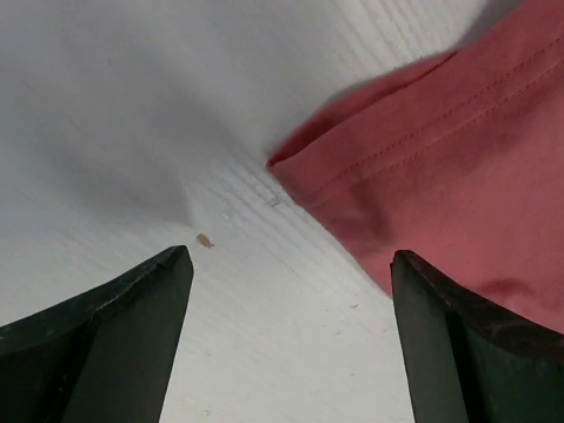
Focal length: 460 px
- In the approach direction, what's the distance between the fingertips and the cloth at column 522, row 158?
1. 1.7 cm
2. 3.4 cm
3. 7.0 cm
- 2.
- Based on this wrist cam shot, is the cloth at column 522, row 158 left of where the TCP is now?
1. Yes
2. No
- 2.
